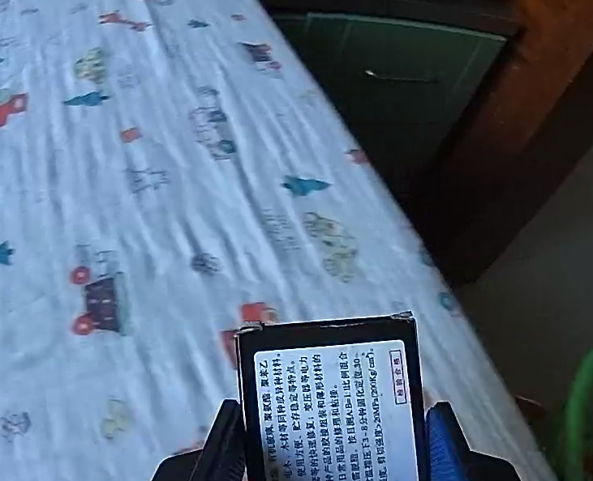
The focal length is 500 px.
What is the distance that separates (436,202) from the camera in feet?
3.495

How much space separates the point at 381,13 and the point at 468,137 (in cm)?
39.4

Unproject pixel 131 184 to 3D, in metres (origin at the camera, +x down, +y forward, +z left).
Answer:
(-0.034, 0.279, 0.095)

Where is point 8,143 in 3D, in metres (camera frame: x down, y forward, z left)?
(-0.065, 0.276, 0.183)

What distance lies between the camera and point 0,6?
0.377 meters

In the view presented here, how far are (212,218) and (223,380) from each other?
96mm

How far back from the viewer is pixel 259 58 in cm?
39.6

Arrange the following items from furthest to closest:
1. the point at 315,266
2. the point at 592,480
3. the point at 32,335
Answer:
the point at 592,480
the point at 315,266
the point at 32,335

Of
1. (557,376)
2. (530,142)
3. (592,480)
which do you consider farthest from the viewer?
(557,376)

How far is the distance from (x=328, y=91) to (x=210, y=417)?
0.610 meters

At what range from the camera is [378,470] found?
0.332ft

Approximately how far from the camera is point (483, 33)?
0.740 metres

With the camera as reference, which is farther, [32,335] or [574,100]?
[574,100]

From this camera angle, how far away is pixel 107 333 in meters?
0.219

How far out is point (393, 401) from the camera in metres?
0.108

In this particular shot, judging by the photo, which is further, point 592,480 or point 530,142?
point 530,142

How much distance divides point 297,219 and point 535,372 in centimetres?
120.7

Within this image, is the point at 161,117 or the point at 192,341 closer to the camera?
the point at 192,341

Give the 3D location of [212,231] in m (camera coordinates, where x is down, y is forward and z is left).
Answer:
(-0.005, 0.272, 0.046)

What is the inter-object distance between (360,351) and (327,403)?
14 mm

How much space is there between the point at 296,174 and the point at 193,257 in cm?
9.5

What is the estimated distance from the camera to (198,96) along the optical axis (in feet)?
1.134

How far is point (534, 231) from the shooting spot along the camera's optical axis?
1.621m
